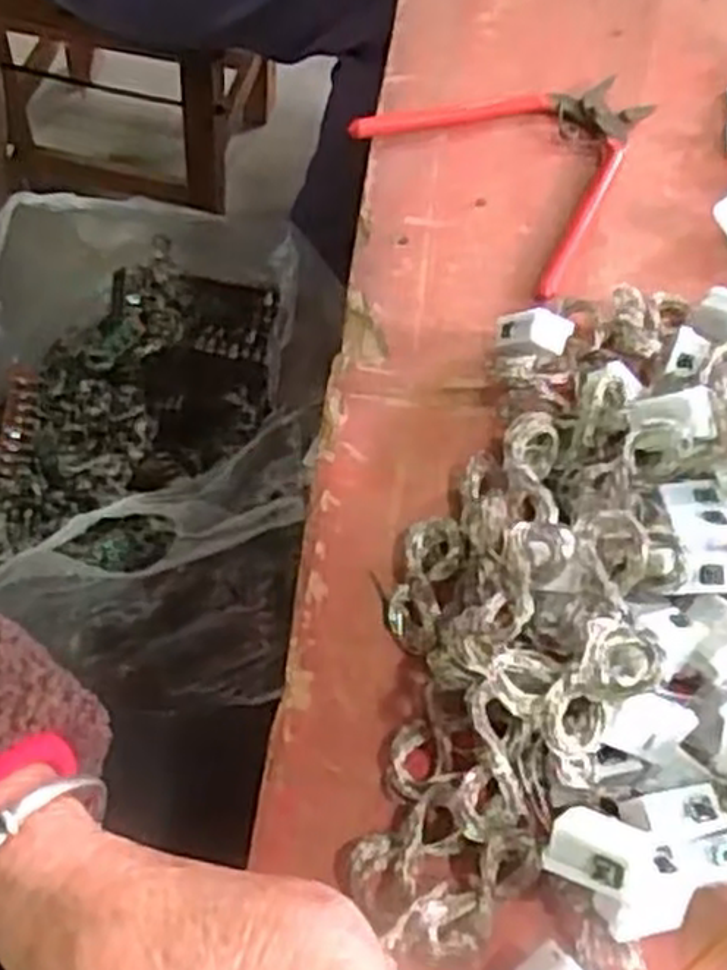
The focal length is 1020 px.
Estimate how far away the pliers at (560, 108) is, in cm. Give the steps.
Opposite edges: (353, 121), (553, 297)
True size across the line of sight ≈ 12.7 cm
Apparent size = √((553 − 353)² + (297 − 121)²) = 266 px
Depth = focal length × true size ÷ apparent size = 1020 × 12.7 ÷ 266 = 48.7 cm
